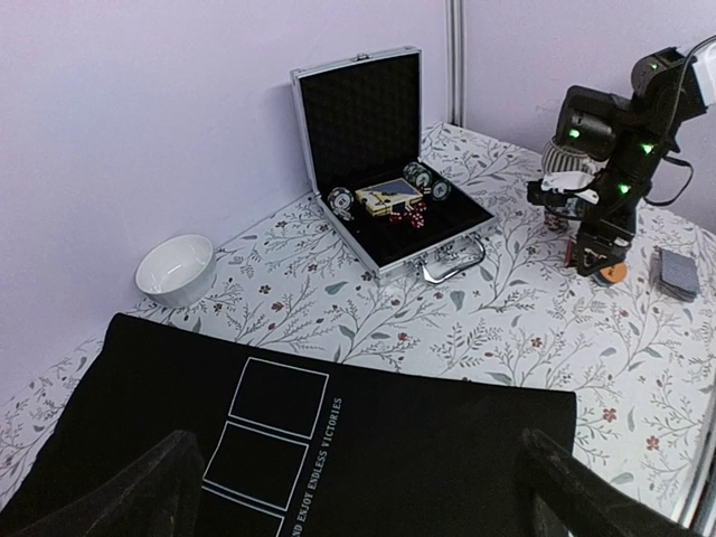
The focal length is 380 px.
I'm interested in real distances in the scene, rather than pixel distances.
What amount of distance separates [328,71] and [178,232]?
1.045 feet

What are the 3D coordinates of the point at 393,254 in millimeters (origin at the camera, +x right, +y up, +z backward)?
(48, 12, -478)

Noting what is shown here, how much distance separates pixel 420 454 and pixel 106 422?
0.366 meters

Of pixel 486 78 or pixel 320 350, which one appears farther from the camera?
pixel 486 78

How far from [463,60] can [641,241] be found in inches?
22.06

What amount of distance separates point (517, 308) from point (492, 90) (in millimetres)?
576

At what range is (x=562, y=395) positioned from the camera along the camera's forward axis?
13.07 inches

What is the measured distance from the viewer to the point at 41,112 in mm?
315

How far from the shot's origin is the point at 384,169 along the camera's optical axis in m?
0.640

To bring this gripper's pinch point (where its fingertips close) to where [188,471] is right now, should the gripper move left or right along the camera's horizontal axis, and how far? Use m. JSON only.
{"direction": "left", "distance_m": 0.046}

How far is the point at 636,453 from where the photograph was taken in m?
0.283

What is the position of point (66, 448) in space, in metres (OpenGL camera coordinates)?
(-0.358, -0.229, -0.342)

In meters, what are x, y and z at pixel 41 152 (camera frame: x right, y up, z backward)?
(-0.374, 0.133, -0.336)

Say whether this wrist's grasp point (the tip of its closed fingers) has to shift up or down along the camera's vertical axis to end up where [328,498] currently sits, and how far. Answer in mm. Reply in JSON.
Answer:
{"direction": "down", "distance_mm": 164}

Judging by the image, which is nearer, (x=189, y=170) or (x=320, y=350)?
(x=320, y=350)

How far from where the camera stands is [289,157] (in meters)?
0.615

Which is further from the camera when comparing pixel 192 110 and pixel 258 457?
pixel 192 110

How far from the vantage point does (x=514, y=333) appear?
418 mm

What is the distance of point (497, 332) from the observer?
422 mm

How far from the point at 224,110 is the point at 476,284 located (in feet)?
1.390

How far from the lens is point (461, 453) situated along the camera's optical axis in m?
0.320

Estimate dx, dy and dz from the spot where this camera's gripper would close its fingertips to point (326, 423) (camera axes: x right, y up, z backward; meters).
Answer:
(-0.029, -0.107, -0.264)

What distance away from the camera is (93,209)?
1.368 ft

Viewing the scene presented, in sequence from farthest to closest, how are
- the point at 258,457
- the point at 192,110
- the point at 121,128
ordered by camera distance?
1. the point at 192,110
2. the point at 121,128
3. the point at 258,457

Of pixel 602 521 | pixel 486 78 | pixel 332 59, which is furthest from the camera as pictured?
pixel 486 78

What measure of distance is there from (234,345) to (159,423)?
0.429 feet

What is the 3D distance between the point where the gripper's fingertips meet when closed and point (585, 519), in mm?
60
